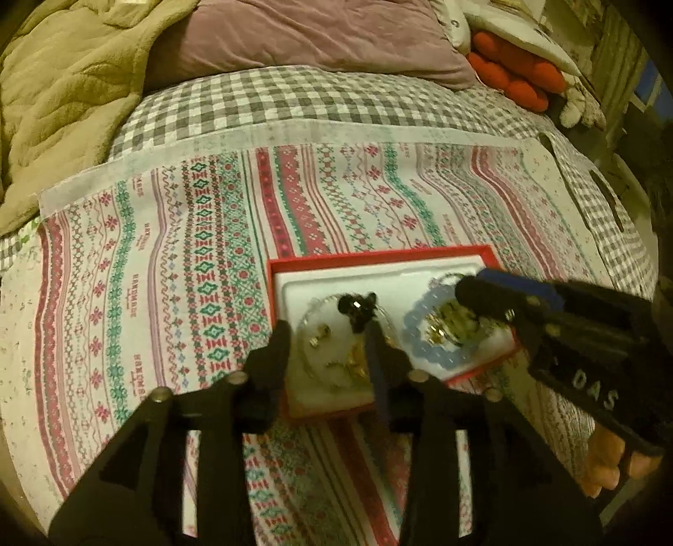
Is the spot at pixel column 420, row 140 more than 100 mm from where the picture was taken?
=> yes
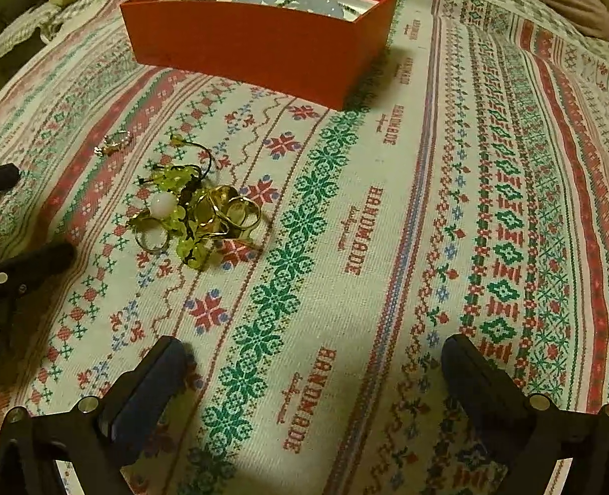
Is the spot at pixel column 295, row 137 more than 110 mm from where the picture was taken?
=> yes
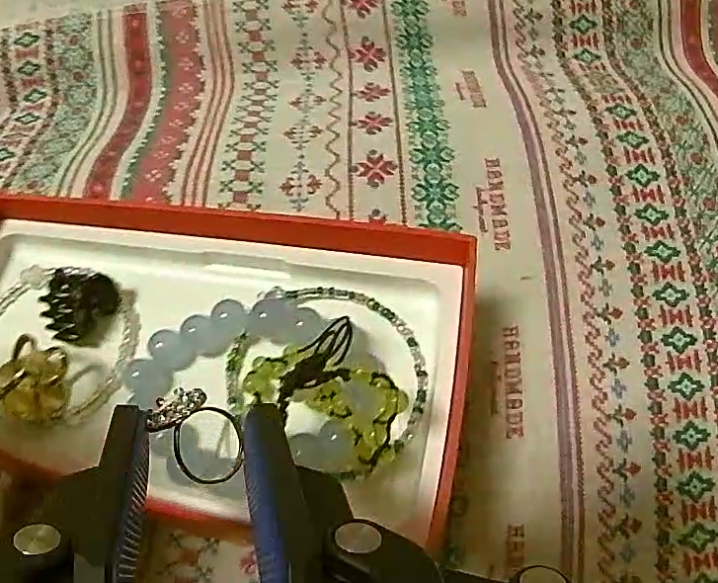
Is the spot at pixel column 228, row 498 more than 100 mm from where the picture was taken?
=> yes
